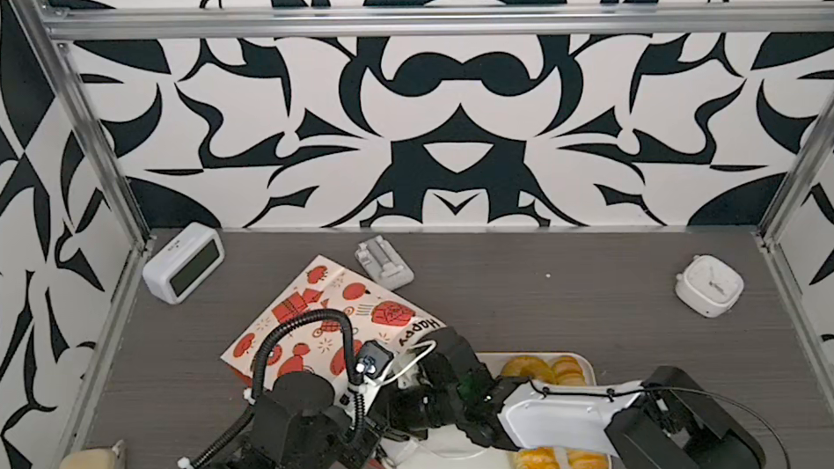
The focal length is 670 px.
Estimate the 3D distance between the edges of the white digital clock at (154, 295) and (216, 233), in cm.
14.3
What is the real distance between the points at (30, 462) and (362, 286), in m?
0.536
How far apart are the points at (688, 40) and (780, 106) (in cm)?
21.2
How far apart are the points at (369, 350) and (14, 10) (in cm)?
72.5
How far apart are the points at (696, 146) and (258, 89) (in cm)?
73.8
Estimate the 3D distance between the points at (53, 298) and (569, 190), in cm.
87.1
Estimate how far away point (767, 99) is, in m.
1.077
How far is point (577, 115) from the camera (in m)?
1.102
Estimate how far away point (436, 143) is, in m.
1.141
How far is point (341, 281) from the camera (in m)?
0.954
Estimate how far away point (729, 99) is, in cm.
107.2
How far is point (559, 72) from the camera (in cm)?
104.1
